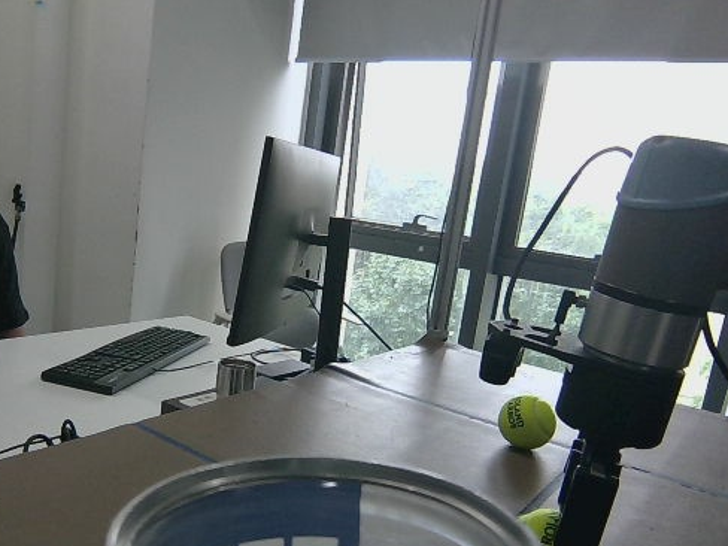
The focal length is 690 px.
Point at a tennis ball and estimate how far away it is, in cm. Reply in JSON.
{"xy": [527, 418], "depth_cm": 83.4}
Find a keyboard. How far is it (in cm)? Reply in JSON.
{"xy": [130, 358], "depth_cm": 135.0}
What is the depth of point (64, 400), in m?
1.131
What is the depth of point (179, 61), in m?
2.428
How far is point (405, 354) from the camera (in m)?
1.278
